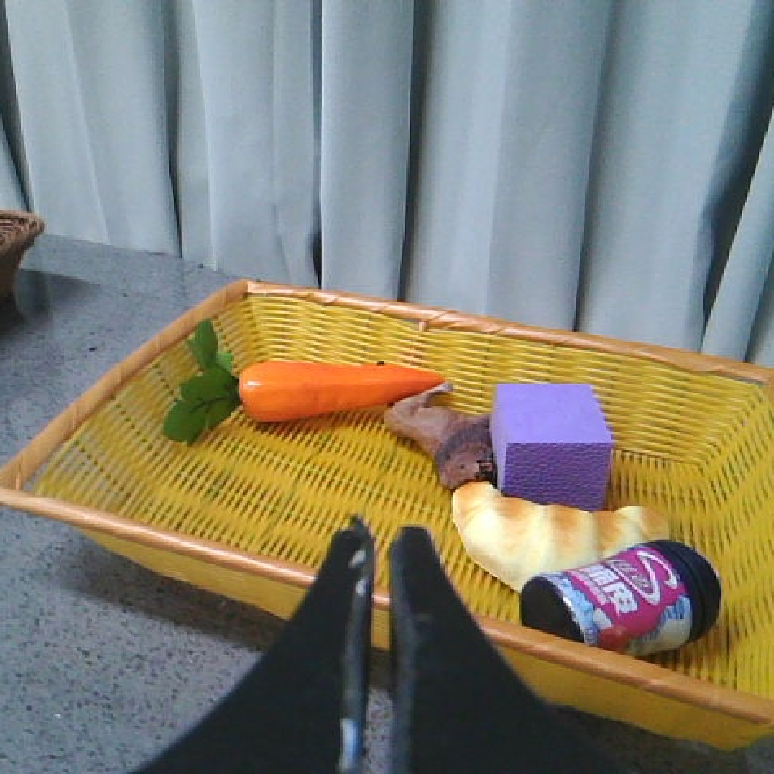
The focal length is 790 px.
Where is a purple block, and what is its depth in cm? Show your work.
Position in the image: (552, 436)
Edge pixels: (494, 447), (611, 447)
Size in the image = 611 - 494 = 117 px
True size ≈ 6.4 cm
Depth = focal length × true size / size in the image = 790 × 6.4 / 117 = 43.2 cm
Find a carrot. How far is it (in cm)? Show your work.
Position in the image: (279, 391)
Edge pixels: (239, 391), (423, 391)
Size in the image = 423 - 239 = 184 px
True size ≈ 12.3 cm
Depth = focal length × true size / size in the image = 790 × 12.3 / 184 = 52.8 cm
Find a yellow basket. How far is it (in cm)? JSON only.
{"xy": [233, 515], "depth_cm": 45.3}
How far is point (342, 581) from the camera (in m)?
0.095
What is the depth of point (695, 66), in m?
0.584
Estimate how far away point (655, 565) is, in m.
0.360
